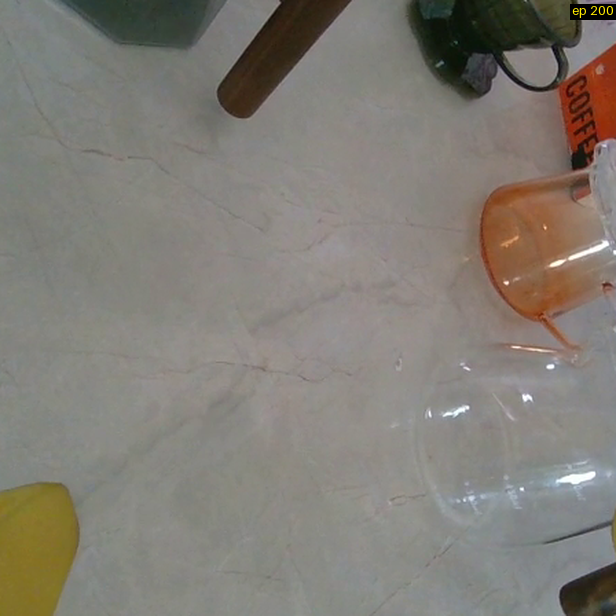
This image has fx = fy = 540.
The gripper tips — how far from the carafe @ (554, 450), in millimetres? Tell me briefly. My estimate: 335 millimetres.
